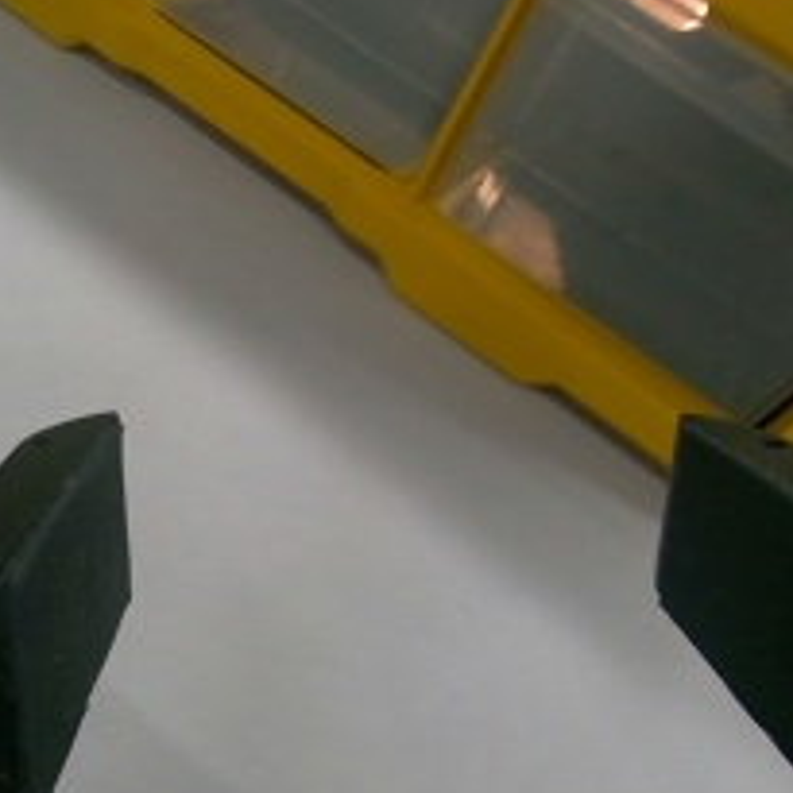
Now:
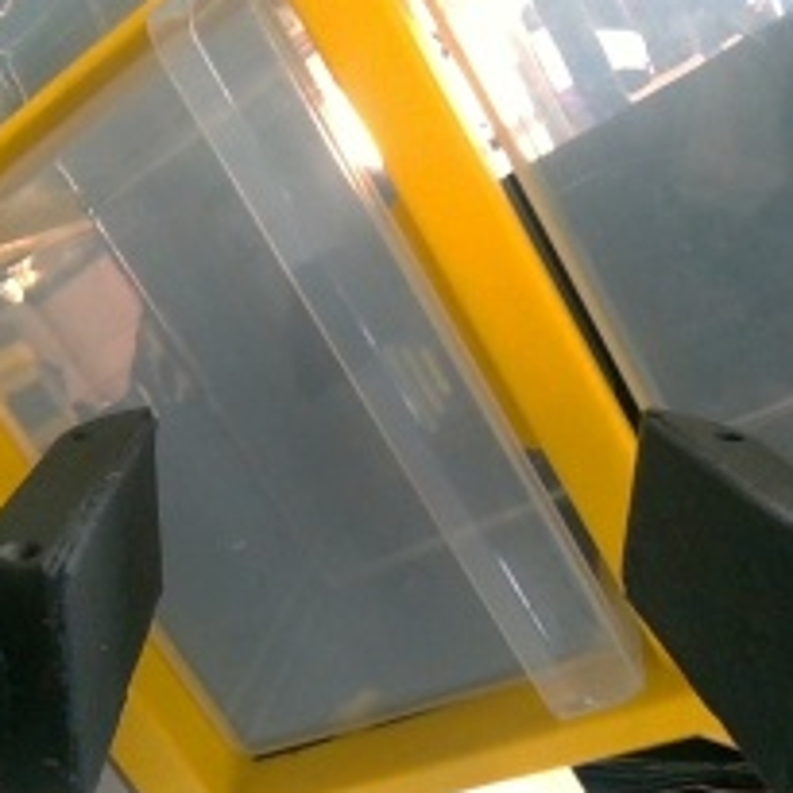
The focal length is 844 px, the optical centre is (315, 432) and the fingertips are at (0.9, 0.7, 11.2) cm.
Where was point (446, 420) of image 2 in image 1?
[786, 109]
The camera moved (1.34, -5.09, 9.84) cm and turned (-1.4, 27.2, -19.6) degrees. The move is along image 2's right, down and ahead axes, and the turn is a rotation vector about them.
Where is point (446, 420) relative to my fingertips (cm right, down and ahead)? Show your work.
Match in image 1: (786, 109)
Lens distortion: small
Corrected for the turn = (786, 109) rotated by (1.4, -27.2, 19.6) degrees = (422, 225)
Disparity in y = 225 - 420 = -195 px
Pixels from centre = 225 - 432 = -207 px
Depth = (focal length · move down - pixels from centre · move ahead) / disparity = (844 · (-5.09) - (-207) · 9.84) / (-195) = (-4295.96 - (-2036.88)) / (-195) = -2259.08 / (-195) = 11.6 cm
Right of the camera = (x - centre x) · depth / focal length = (446 - 315) · 11.6 / 844 = 1.8 cm
Down from the camera = (y - centre y) · depth / focal length = (420 - 432) · 11.6 / 844 = -0.2 cm
Offset = (right, down, depth) - fingertips = (1.8, -0.2, 11.6) - (0.9, 0.7, 11.2) = (0.9, -0.9, 0.4) cm
Would closing now pinch that exact spot? maybe
